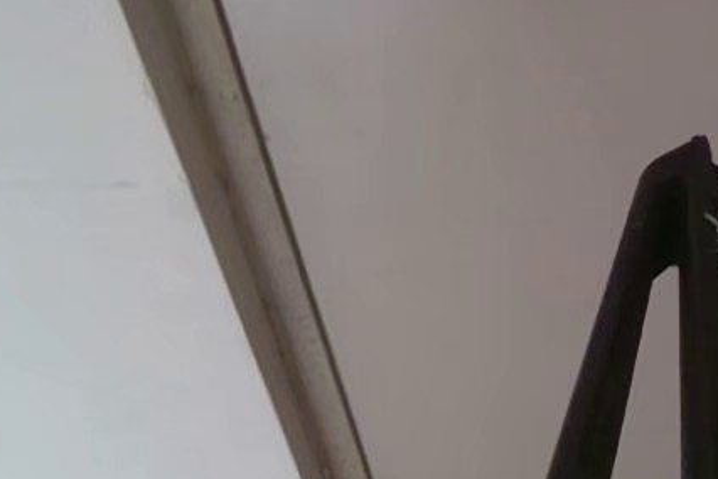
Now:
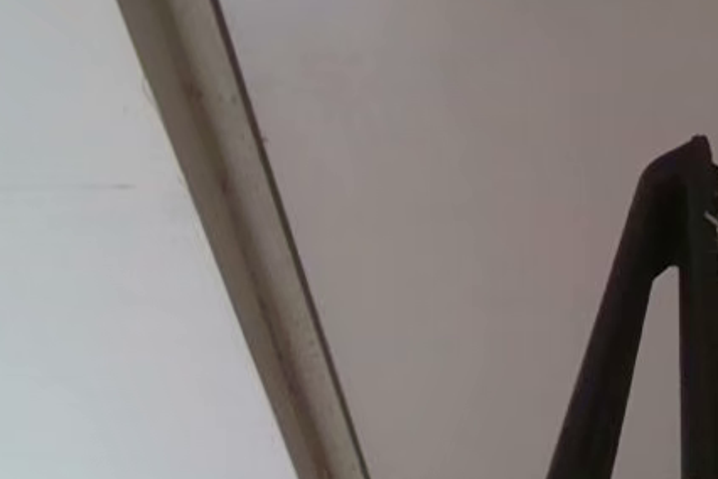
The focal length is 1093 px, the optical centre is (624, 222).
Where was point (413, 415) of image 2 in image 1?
[415, 413]
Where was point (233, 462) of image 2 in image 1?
[234, 460]
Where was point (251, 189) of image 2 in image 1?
[253, 187]
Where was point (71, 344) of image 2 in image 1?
[72, 342]
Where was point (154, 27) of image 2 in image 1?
[154, 25]
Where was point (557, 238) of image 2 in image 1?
[559, 237]
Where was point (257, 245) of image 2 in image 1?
[258, 243]
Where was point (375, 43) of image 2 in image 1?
[376, 40]
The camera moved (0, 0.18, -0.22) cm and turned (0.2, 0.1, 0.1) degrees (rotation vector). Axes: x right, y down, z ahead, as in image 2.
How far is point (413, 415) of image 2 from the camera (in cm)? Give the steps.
In image 1: (415, 413)
Lens distortion: small
Corrected for the turn = (415, 413) rotated by (-0.2, -0.1, -0.1) degrees = (413, 417)
Shift in y = 417 - 415 = 2 px, too small to triangulate
Depth by eye ~ 74.1 cm
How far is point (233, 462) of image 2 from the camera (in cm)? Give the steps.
In image 1: (234, 460)
Lens distortion: small
Corrected for the turn = (234, 460) rotated by (-0.2, -0.1, -0.1) degrees = (232, 465)
Shift in y = 465 - 462 = 3 px, too small to triangulate
Depth by eye ~ 73.6 cm
